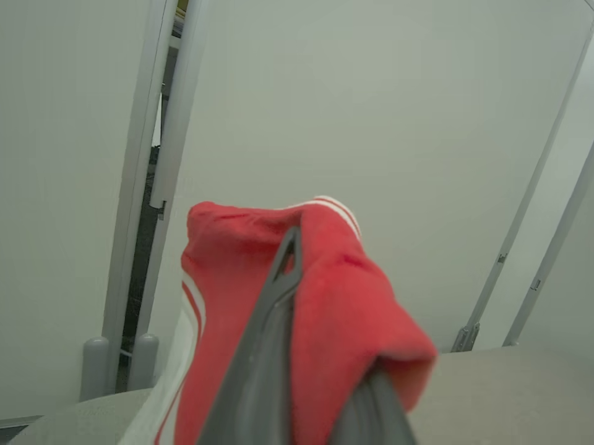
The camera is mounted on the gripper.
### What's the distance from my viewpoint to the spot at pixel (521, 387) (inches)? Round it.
About 19 inches.

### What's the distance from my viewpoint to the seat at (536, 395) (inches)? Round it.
About 19 inches.

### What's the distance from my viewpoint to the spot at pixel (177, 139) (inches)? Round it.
About 19 inches.

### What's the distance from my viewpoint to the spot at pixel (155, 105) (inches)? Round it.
About 18 inches.

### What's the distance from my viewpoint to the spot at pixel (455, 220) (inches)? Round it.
About 33 inches.

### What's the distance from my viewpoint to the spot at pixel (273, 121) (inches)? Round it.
About 21 inches.

